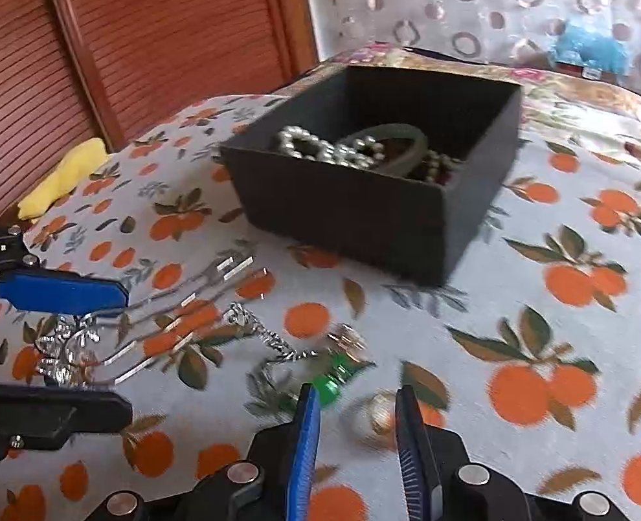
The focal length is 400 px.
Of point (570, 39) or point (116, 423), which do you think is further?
point (570, 39)

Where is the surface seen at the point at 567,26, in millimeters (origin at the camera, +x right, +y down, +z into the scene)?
(1109, -1146, 1373)

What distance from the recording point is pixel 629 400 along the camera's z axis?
0.115 meters

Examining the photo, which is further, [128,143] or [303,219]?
[128,143]

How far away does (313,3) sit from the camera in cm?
198.5

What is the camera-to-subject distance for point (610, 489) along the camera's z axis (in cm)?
9.5

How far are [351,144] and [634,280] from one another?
190 mm

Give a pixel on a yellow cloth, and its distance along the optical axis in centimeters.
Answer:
(62,175), 58.7 centimeters

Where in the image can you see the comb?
(68, 356)

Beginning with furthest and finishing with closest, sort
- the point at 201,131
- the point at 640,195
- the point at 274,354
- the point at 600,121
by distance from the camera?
the point at 600,121, the point at 201,131, the point at 640,195, the point at 274,354

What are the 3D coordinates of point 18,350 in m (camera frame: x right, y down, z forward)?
(-0.216, 0.056, 0.218)

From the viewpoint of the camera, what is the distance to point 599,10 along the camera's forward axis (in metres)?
1.222

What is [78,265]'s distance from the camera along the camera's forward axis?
10.47 inches

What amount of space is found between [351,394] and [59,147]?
3.093 ft

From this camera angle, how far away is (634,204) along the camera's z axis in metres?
0.188

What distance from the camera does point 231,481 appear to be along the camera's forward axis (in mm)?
72

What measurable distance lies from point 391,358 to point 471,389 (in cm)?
3.5

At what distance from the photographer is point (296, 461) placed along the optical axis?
3.21 inches

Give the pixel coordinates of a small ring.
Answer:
[376,414]

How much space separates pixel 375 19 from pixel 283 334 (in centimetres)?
220.5
